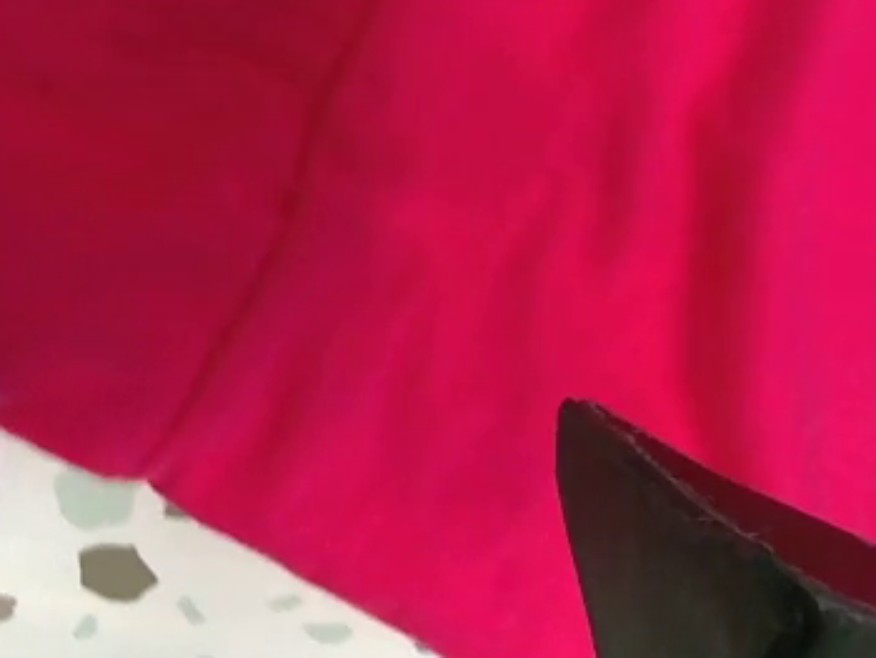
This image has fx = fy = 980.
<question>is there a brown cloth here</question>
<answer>No.</answer>
